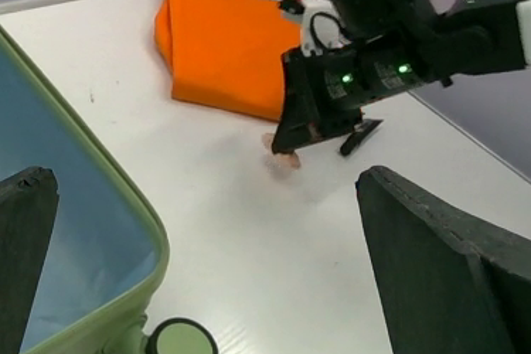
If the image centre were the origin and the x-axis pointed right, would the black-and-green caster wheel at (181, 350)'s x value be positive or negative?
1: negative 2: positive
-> 1
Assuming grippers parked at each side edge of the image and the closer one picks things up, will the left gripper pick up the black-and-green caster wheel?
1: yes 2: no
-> 1
